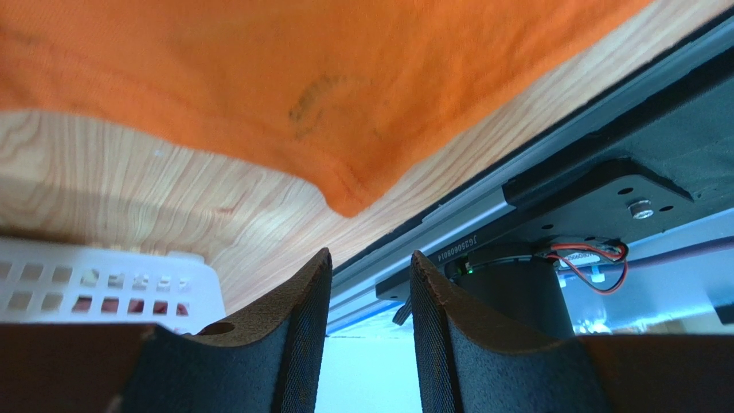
Pushing the orange t-shirt seen at <324, 89> to the white basket seen at <67, 283> moves it, in depth from the camera, farther
Pushing the orange t-shirt seen at <324, 89> to the white sticker seen at <580, 258> moves it, in depth from the camera, farther
Direction to move the gripper sideways, toward the orange t-shirt seen at <324, 89>: left.
Taking the white sticker seen at <580, 258> as reference, the white basket seen at <67, 283> appears on the left side in the photo.
